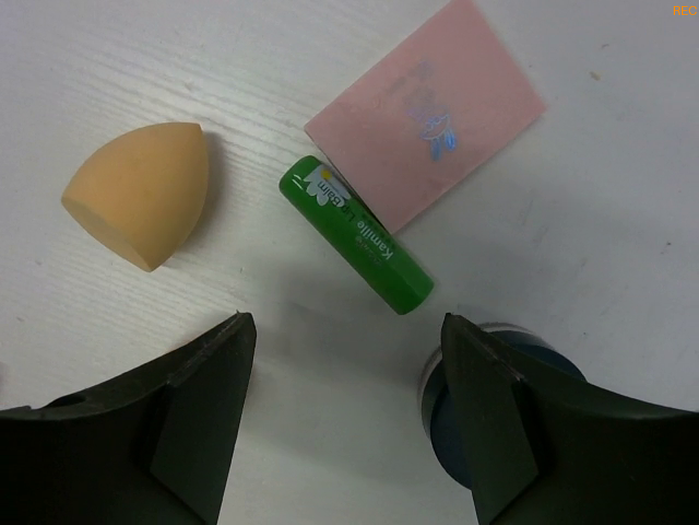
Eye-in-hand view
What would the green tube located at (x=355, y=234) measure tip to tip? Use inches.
2.7
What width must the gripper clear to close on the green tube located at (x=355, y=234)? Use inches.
0.7
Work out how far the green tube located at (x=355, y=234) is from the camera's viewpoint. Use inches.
6.1
